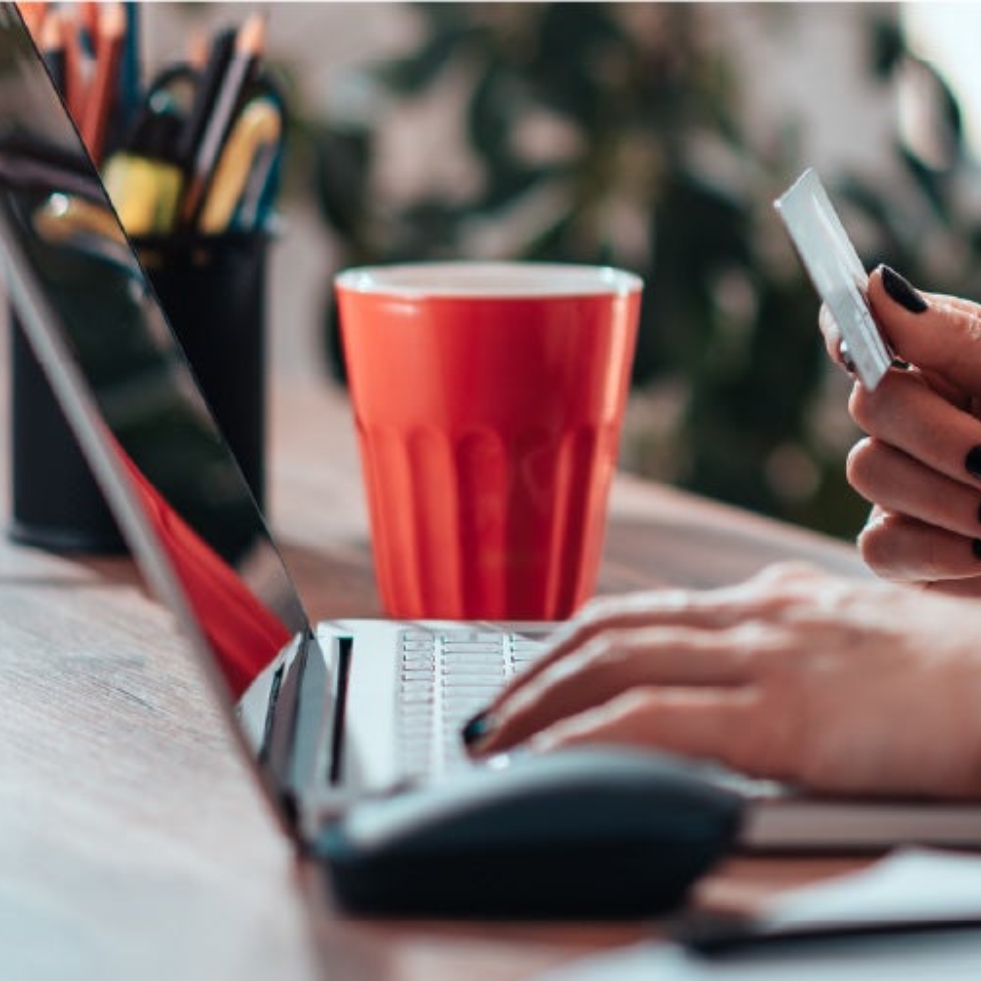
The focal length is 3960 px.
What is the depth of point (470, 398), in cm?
115.3
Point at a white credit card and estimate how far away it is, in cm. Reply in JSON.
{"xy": [835, 275], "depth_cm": 106.9}
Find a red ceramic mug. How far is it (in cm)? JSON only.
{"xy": [488, 428], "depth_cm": 115.6}
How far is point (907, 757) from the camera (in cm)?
90.5
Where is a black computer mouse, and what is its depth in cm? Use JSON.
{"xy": [537, 839], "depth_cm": 83.4}
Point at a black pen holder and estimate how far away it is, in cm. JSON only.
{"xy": [209, 346], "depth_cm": 127.6}
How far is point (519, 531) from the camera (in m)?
1.170
